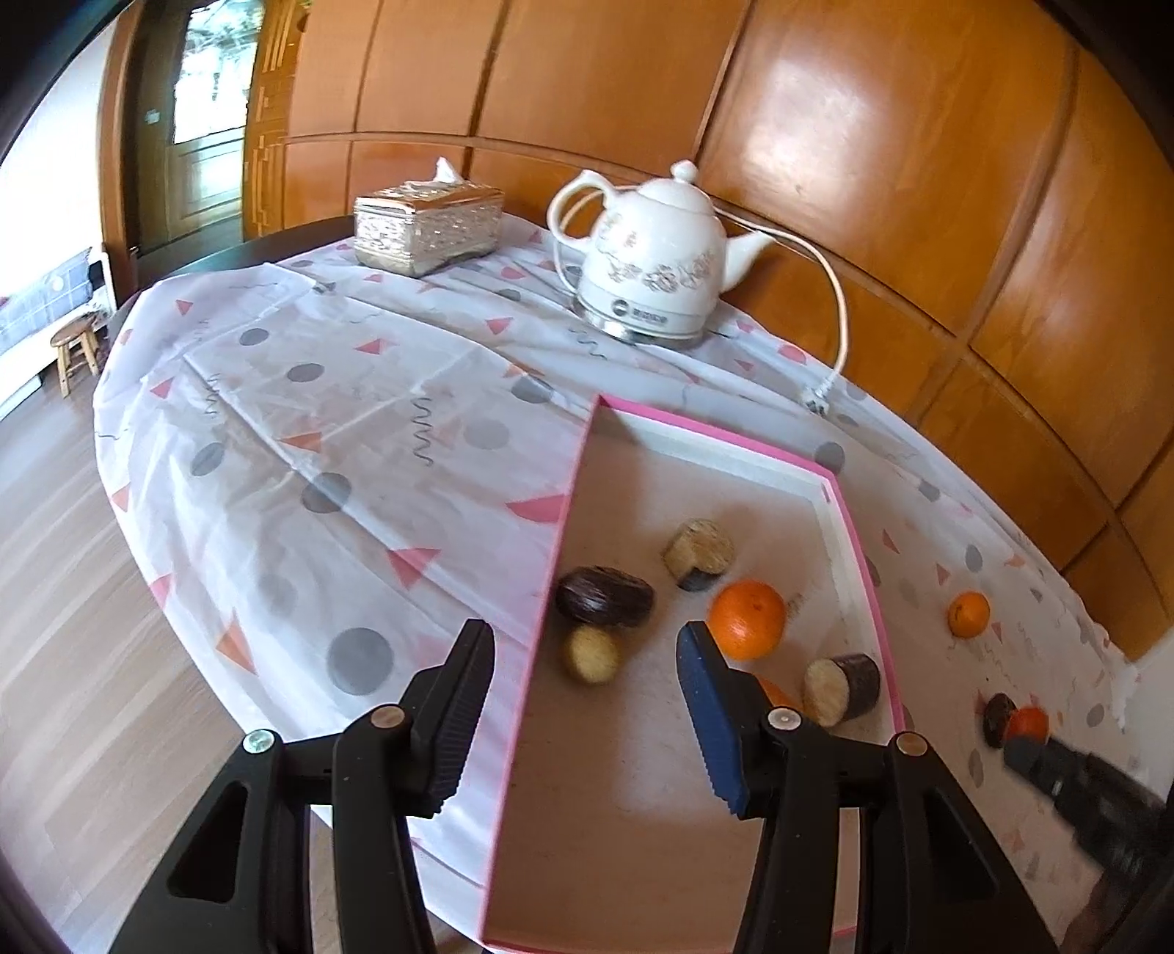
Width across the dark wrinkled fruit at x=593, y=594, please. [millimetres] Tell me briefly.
24 millimeters or so.
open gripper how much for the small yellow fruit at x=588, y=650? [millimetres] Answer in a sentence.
It's about 24 millimeters across.
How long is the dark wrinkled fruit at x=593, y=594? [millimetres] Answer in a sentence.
I'd guess 43 millimeters.
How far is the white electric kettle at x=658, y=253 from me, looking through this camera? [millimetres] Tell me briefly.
Roughly 370 millimeters.
